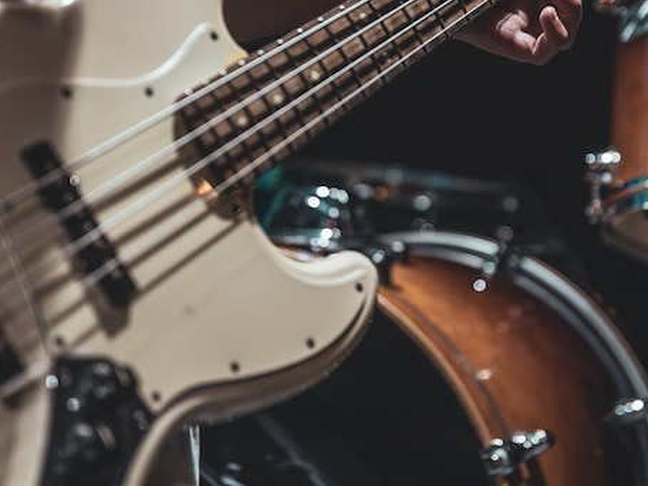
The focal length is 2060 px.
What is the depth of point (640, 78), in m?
1.748
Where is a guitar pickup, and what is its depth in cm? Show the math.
Location: (78, 225)
Edge pixels: (31, 144), (125, 304)
Apparent span = √((125 - 31)² + (304 - 144)²) = 186 px
Actual span ≈ 9.8 cm
Distance from the camera = focal length · actual span / apparent span = 2060 · 9.8 / 186 = 108.5 cm
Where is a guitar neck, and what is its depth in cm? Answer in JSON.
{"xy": [422, 9], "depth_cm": 125.4}
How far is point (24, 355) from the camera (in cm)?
106.1
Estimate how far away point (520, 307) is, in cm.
172.0
